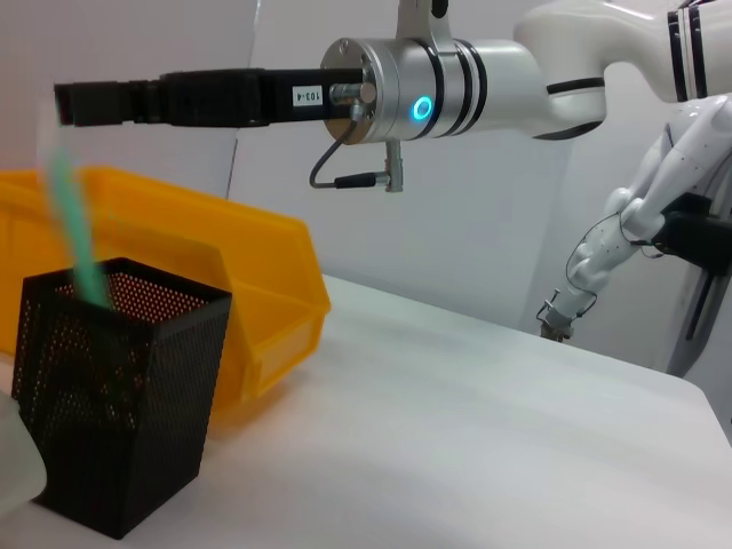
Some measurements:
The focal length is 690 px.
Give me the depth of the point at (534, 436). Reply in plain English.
Depth: 54.1 cm.
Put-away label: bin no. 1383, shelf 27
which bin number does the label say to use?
bin no. 1383
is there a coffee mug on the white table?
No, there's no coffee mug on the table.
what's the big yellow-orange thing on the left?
a plastic storage bin
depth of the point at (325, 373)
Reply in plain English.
Approximately 57.3 cm.
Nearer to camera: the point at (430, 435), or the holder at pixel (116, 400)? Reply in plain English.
Should be the holder at pixel (116, 400).
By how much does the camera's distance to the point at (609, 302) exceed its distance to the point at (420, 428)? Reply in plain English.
The point at (609, 302) is farther by 186.4 cm.
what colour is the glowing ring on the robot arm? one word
Blue
